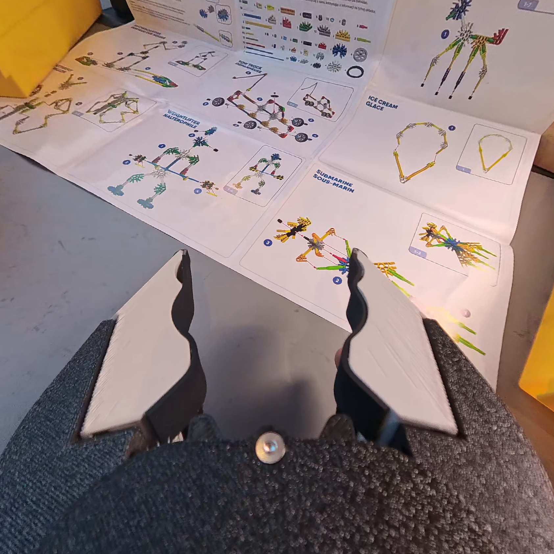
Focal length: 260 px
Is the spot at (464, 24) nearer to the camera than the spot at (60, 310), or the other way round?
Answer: spot at (60, 310)
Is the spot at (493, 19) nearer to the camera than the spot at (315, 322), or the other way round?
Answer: spot at (315, 322)
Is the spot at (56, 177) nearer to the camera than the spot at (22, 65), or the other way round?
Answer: spot at (56, 177)
